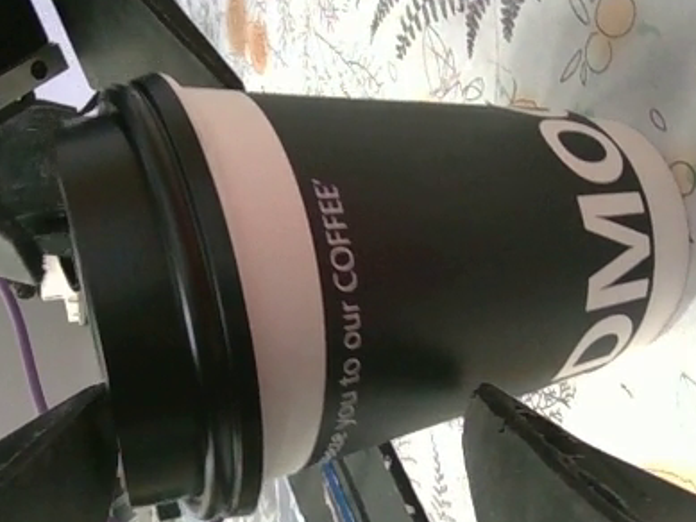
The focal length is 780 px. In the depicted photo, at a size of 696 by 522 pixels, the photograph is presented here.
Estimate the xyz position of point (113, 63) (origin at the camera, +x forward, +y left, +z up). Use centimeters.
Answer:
(21.6, 6.6, 5.5)

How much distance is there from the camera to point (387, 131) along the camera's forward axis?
147 mm

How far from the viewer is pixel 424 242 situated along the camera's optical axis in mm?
137

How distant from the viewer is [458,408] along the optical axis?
0.500ft

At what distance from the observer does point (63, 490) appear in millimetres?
109

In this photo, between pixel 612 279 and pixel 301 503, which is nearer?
pixel 612 279

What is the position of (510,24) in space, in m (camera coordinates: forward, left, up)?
(0.224, -0.045, 0.066)

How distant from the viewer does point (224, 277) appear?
119 mm

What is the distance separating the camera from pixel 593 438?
0.21m

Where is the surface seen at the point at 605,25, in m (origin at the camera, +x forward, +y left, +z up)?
(0.192, -0.061, 0.056)

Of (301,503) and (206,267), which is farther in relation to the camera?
(301,503)

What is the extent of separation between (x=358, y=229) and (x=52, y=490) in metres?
0.06

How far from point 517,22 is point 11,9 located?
0.15 metres

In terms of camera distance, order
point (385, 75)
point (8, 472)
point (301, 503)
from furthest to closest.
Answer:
point (301, 503), point (385, 75), point (8, 472)

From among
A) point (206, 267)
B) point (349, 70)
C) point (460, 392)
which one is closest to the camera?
point (206, 267)

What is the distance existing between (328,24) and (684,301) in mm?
208

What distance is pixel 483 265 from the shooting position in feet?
0.47

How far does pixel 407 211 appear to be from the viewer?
0.14 metres

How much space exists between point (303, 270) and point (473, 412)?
0.04 meters

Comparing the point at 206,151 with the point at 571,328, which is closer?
the point at 206,151

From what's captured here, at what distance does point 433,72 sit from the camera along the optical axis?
0.865ft

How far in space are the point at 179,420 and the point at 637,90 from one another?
0.13 m

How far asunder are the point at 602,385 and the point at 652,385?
0.02m
